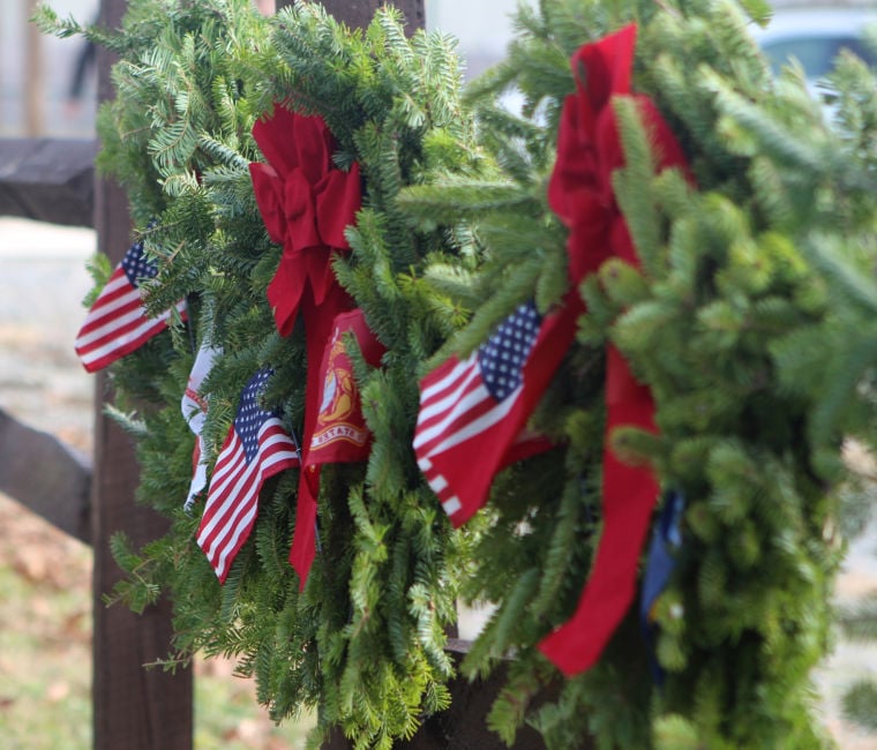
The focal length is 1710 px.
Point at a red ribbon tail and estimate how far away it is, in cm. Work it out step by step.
Pixel: (615, 534)
Endpoints: (583, 670), (622, 359)
Span in pixels = sqrt((622 - 583)^2 + (670 - 359)^2) = 313 px
Real span ≈ 20.0 cm
Depth = focal length * real span / span in pixels = 1710 * 20.0 / 313 = 109.3 cm
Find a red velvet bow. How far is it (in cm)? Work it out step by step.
Pixel: (622, 389)
Endpoints: (594, 661), (604, 38)
Span in pixels = sqrt((604 - 594)^2 + (661 - 38)^2) = 623 px
Real span ≈ 40.1 cm
Depth = focal length * real span / span in pixels = 1710 * 40.1 / 623 = 110.1 cm
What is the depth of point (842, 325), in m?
0.97
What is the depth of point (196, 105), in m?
1.58
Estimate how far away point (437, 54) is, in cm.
140.2
